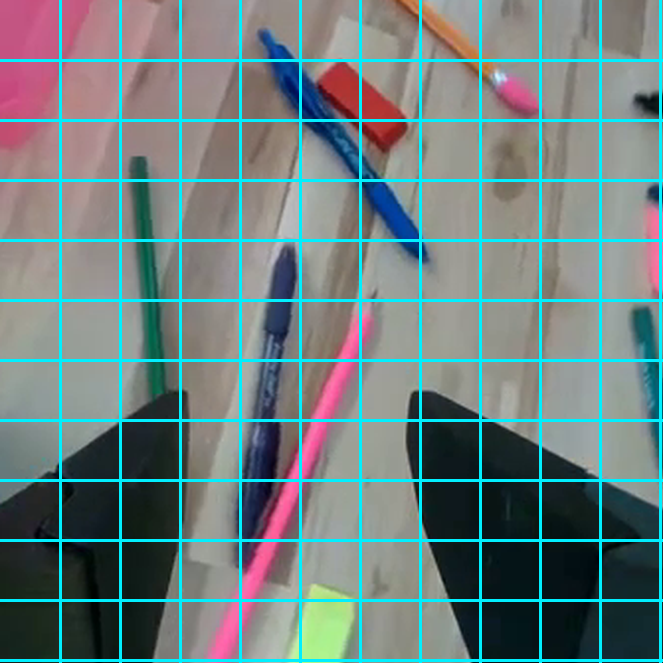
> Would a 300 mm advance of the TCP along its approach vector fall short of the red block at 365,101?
no
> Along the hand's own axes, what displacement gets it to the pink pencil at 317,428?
right 18 mm, down 88 mm, forward 150 mm
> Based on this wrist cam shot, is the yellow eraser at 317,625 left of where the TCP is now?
no
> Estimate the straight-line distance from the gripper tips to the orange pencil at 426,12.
approximately 311 mm
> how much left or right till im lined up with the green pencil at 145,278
left 58 mm
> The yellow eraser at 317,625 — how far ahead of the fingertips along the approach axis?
approximately 107 mm
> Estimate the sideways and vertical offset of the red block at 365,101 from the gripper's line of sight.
right 46 mm, up 45 mm
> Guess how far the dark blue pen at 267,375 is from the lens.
approximately 283 mm
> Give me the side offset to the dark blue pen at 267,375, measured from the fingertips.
left 4 mm
